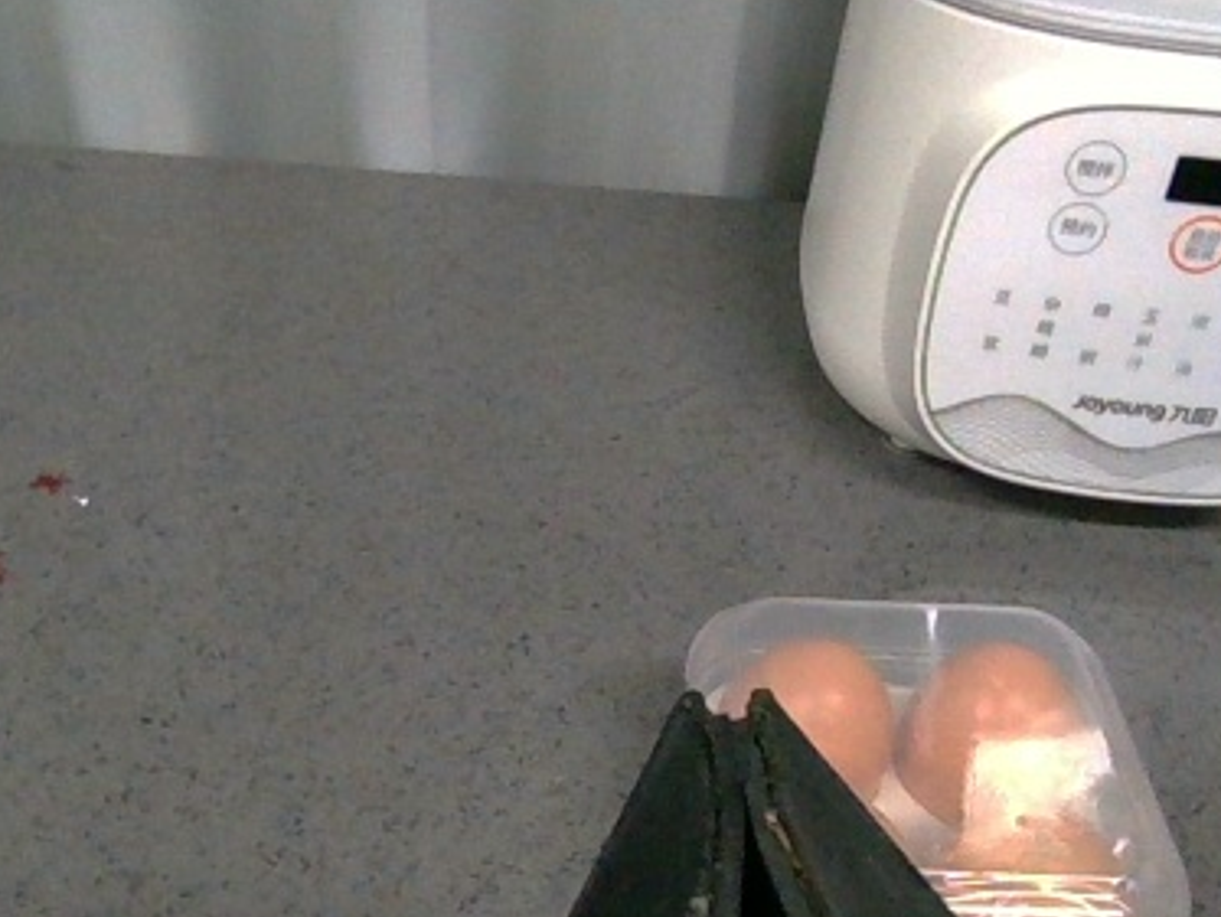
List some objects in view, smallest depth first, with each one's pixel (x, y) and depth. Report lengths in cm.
- brown egg: [984, 690], 29.5 cm
- brown egg: [834, 696], 29.8 cm

